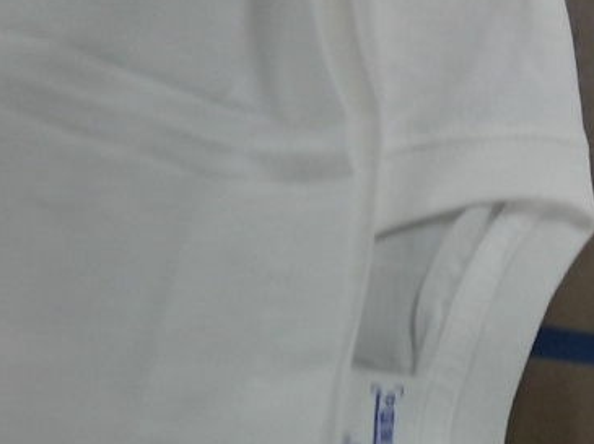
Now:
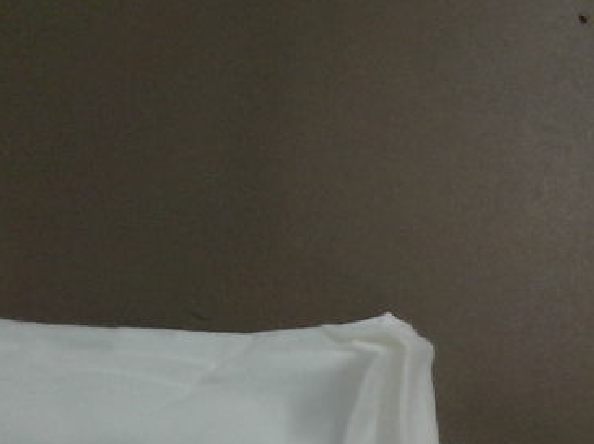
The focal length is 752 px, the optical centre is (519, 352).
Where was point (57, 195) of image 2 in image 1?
out of view
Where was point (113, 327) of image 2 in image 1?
out of view
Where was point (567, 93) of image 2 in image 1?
out of view
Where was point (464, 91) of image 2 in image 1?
out of view
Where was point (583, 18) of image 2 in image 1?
out of view
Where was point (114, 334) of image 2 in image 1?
out of view
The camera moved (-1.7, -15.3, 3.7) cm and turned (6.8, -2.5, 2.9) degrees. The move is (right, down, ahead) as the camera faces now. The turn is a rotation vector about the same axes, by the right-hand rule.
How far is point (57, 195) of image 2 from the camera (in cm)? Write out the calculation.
Same point in image 1: out of view, so can't triangulate
Depth ≈ 21.2 cm
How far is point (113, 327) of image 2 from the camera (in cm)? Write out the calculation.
Same point in image 1: out of view, so can't triangulate
Depth ≈ 20.7 cm
